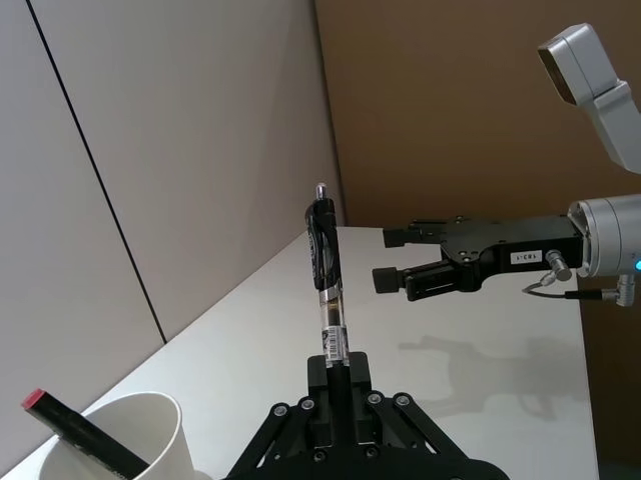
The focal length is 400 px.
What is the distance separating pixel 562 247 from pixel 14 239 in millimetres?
500

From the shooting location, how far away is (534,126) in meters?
0.720

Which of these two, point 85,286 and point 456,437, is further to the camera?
point 85,286

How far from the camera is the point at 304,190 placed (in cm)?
87.5

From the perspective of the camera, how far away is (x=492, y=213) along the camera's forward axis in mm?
819

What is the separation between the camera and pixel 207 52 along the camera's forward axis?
0.605 m

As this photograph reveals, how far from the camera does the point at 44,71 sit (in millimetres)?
413

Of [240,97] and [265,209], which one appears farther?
[265,209]

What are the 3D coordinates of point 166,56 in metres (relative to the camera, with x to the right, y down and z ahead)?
(-0.216, -0.246, 0.541)

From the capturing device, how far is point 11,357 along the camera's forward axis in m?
0.396

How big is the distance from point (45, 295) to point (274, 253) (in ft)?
1.388

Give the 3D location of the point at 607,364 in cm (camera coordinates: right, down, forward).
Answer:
(59.2, 27.2, 81.2)

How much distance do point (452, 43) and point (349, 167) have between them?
1.124 feet

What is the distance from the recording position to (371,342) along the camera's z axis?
50.1cm

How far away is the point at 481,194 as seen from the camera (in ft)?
2.674

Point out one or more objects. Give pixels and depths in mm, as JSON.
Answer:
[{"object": "pen", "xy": [326, 271], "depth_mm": 179}]

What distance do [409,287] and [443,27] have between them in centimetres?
63.9

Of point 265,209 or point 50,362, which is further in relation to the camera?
point 265,209
